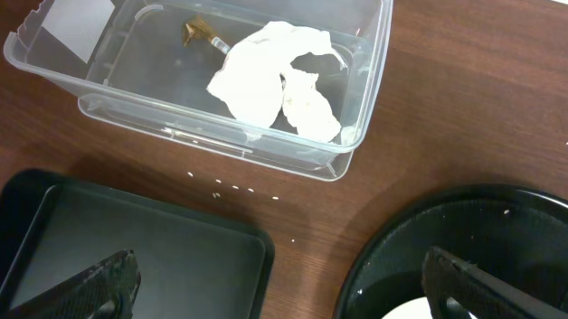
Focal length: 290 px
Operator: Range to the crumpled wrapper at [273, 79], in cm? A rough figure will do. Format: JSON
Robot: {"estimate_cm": 32}
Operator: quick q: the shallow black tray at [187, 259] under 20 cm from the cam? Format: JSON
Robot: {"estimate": false}
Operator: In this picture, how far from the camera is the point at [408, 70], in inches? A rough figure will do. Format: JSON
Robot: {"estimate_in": 15}
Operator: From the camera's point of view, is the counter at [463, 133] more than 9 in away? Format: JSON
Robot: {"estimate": true}
